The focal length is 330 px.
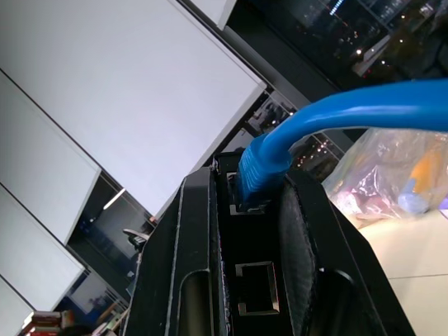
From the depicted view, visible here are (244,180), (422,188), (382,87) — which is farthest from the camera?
(422,188)

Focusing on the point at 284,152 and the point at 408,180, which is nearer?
the point at 284,152

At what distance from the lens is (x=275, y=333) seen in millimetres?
86

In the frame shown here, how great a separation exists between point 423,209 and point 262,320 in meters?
0.42

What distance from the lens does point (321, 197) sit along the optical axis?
73 mm

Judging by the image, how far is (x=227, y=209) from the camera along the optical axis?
0.288 feet

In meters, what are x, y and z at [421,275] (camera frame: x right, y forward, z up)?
(0.218, 0.366, -0.118)

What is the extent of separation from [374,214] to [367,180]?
5.1 cm

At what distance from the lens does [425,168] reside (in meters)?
0.45

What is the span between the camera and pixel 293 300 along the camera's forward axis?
0.07m

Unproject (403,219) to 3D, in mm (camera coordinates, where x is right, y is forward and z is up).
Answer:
(248, 457, -71)

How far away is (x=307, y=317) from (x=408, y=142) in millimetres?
518

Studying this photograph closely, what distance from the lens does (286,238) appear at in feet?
0.26

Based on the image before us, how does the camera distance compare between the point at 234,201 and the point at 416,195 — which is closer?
the point at 234,201

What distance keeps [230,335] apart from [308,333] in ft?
0.09

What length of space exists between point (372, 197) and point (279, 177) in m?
0.46

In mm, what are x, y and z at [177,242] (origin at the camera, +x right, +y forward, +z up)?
(-9, 64, -15)

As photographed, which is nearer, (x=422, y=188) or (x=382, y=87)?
(x=382, y=87)

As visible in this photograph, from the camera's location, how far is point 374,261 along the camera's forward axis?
63 mm

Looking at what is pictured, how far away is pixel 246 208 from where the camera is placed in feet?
0.28

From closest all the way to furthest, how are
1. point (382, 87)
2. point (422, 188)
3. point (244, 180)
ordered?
point (382, 87) < point (244, 180) < point (422, 188)

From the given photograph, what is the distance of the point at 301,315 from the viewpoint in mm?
69

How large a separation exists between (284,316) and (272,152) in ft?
0.15
